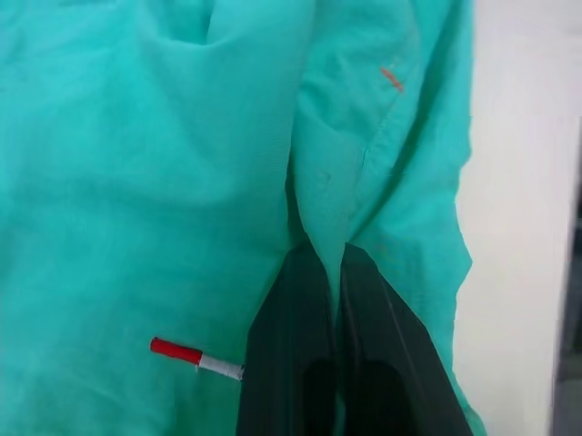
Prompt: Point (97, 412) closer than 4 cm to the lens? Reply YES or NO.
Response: NO

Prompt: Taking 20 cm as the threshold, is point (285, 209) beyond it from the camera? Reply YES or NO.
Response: NO

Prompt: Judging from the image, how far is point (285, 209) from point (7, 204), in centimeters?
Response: 7.7 cm

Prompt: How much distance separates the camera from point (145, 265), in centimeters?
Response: 9.4 cm

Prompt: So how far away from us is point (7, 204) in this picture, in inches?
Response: 3.8 in

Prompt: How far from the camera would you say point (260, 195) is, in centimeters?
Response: 8.6 cm

